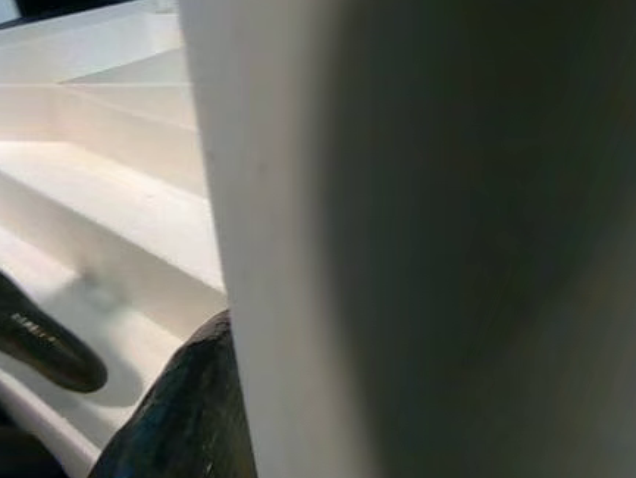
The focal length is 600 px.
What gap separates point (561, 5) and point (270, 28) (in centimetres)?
2.5

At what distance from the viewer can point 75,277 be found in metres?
0.289

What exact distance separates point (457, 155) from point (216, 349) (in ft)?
0.124

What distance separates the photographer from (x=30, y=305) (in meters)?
0.206

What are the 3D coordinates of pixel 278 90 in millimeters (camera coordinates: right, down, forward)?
(-4, -14, 55)

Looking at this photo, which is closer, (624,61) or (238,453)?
(624,61)

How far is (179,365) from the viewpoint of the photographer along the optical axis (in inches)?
2.82

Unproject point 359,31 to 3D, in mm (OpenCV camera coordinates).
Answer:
(3, -17, 49)

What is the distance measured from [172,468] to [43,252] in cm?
27.6

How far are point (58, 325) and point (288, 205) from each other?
0.558 feet

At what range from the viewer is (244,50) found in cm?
5.6

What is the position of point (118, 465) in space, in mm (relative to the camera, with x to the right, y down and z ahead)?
(-20, 22, 61)

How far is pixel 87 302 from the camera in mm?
270

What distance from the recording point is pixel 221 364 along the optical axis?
70 millimetres

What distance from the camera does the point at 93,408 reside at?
8.35 inches

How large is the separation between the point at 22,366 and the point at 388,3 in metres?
0.200

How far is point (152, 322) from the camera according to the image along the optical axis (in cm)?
26.0

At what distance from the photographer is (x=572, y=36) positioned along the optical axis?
0.045 metres
